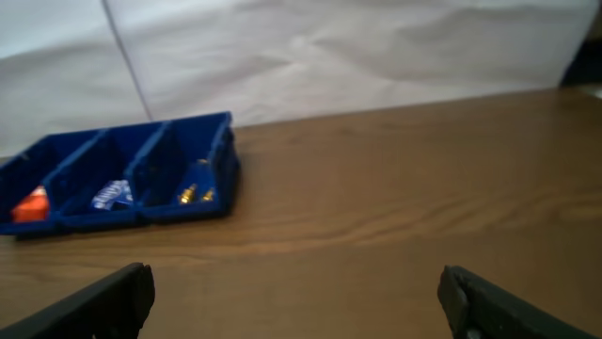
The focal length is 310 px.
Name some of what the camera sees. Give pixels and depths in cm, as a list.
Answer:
- tray (141,161): 36.7 cm

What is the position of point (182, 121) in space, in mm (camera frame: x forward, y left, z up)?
(467, 177, 78)

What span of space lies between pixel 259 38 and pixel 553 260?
48.5 centimetres

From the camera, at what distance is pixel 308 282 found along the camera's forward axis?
0.289 meters

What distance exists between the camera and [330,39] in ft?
1.692

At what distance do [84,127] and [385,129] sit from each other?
1.856 feet

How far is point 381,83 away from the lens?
560mm

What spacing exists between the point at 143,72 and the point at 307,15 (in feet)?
0.978

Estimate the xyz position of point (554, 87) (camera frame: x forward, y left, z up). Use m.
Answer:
(0.585, -0.488, 0.163)

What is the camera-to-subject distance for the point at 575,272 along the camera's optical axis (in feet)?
0.876

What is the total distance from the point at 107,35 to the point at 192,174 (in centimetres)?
27.4

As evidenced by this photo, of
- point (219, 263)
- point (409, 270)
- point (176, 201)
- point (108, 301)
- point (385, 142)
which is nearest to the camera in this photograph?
point (108, 301)

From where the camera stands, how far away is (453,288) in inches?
3.56

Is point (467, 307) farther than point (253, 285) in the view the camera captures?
No

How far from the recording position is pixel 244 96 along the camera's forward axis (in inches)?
22.23

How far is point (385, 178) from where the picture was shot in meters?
0.415

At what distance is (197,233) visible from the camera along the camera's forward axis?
14.43 inches

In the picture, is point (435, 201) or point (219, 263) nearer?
point (219, 263)
